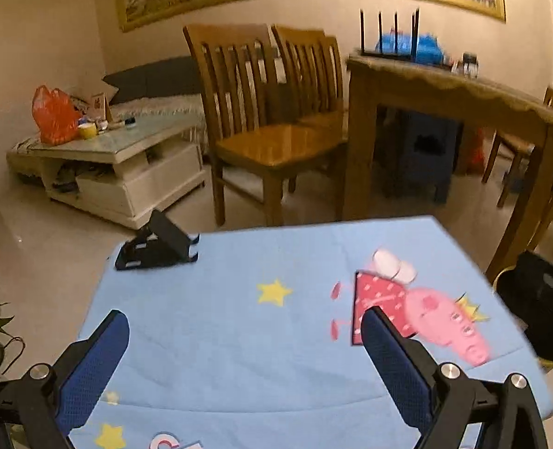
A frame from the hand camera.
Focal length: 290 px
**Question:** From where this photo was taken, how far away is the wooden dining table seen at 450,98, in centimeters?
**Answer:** 71

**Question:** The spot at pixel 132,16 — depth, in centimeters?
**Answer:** 229

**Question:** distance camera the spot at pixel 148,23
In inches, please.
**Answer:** 91

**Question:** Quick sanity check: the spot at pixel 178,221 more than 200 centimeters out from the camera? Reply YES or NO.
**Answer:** NO

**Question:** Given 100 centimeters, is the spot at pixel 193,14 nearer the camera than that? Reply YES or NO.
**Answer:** NO

